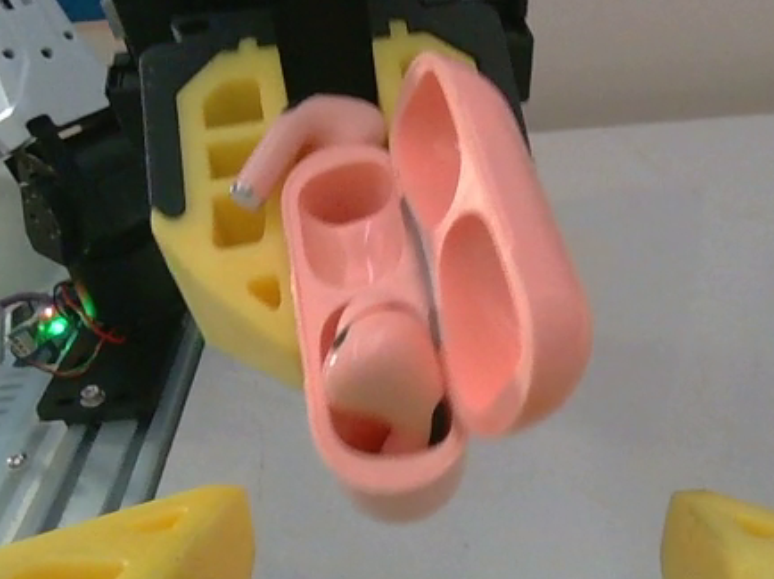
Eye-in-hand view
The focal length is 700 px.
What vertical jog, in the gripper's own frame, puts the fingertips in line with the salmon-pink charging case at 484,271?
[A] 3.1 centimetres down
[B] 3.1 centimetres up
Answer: [B]
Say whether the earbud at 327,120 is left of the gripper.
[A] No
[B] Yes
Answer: [B]
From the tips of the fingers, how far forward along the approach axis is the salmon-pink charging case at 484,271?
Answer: 1.2 centimetres
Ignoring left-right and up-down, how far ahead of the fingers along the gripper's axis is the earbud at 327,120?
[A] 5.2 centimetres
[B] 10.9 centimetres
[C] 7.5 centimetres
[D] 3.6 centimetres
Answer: [A]
